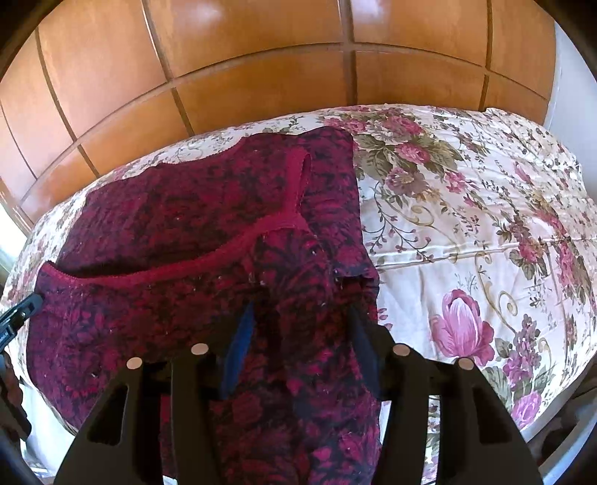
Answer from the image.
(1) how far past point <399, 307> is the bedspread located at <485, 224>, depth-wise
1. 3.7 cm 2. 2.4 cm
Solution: 1.
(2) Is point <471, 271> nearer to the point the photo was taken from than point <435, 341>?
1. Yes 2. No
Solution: 2.
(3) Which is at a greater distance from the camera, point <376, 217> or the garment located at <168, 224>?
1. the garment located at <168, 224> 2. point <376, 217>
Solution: 2.
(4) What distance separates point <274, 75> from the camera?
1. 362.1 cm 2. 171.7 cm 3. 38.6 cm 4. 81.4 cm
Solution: 3.
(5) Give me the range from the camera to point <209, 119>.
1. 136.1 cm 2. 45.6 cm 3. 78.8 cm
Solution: 2.
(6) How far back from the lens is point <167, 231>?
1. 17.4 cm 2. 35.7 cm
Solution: 1.
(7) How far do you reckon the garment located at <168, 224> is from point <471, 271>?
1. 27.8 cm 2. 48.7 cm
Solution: 1.
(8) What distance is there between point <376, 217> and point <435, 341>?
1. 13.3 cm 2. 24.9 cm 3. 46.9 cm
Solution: 1.
